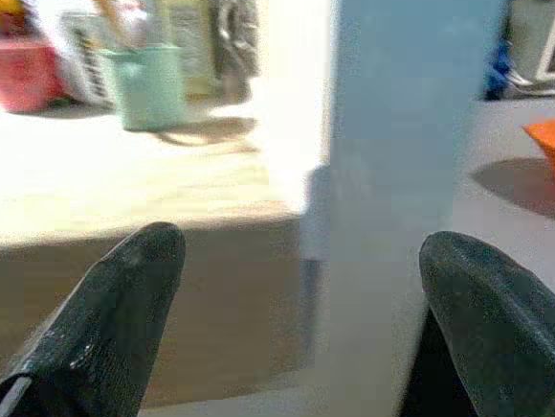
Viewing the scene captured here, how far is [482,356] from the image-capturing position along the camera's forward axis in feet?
0.247

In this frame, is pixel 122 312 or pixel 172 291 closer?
pixel 122 312

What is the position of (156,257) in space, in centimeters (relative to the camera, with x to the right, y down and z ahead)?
(-2.6, 1.0, 8.3)

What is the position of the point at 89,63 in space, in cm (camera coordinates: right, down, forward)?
(-18.5, -14.2, 38.5)

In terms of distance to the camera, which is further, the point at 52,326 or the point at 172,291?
the point at 172,291

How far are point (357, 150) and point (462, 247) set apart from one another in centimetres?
13.5

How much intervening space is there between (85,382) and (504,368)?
0.227ft

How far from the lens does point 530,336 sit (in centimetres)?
6.2

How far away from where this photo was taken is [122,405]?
68 mm

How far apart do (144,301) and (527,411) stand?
0.069 m

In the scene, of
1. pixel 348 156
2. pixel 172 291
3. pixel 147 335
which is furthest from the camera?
pixel 348 156

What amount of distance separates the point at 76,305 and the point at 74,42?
40.0 centimetres

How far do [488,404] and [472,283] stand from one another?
0.023 m

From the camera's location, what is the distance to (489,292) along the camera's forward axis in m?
0.072

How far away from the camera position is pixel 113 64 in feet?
1.078

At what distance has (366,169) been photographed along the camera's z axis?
22.1 centimetres

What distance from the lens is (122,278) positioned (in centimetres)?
7.0

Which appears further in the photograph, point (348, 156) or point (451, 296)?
point (348, 156)

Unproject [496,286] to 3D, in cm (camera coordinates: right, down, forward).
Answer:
(4.0, 1.4, 7.1)

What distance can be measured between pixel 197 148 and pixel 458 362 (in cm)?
25.5

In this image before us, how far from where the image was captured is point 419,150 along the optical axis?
0.219 metres

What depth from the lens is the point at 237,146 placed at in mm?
308

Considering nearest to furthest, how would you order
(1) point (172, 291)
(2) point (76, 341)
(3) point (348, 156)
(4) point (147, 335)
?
1. (2) point (76, 341)
2. (4) point (147, 335)
3. (1) point (172, 291)
4. (3) point (348, 156)
